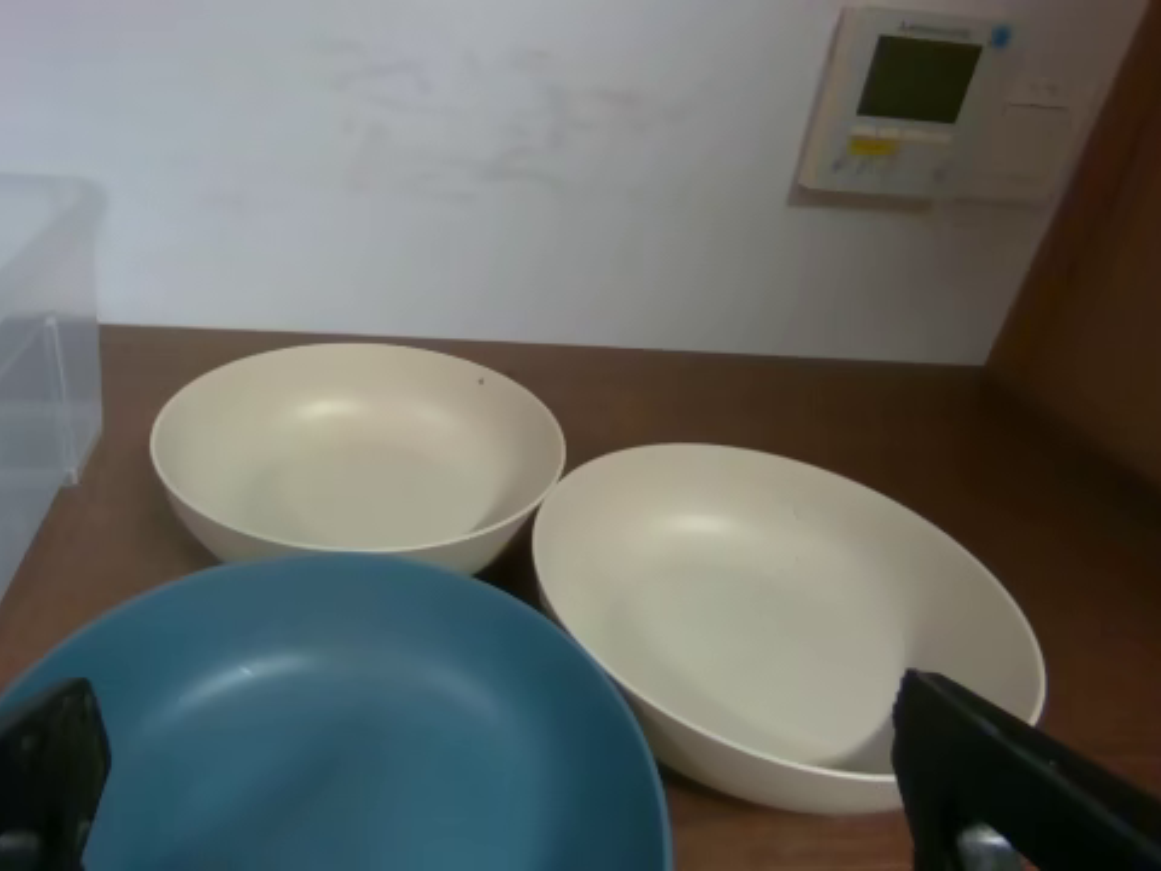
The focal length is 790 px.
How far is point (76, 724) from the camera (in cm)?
8.9
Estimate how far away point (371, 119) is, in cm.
54.5
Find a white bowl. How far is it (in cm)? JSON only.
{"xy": [356, 448], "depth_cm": 46.2}
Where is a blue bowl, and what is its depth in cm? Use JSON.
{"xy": [361, 717], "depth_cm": 28.9}
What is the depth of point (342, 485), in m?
0.432
